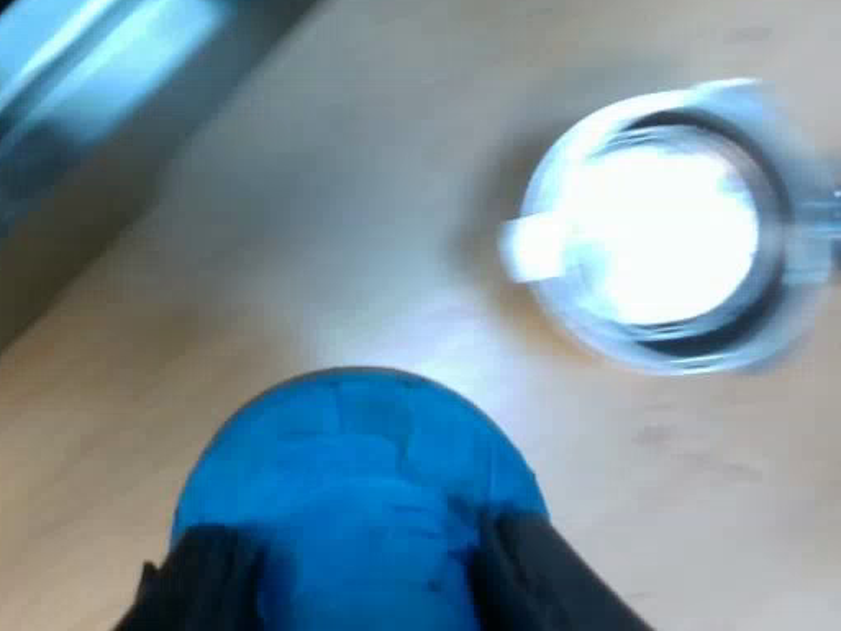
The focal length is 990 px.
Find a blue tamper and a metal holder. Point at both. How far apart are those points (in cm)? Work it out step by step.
Blue tamper: pixel (358, 454), depth ≈ 12.0 cm
Metal holder: pixel (653, 225), depth ≈ 23.2 cm
Difference across the image ≈ 8.5 cm
Depth difference = 23.2 − 12.0 = 11.2 cm
Straight-line distance = √(difference across the image² + depth difference²) = √(8.5² + 11.2²) = 14.1 cm
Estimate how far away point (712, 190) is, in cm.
22.4
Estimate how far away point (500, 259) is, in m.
0.25
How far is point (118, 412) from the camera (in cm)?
24.4
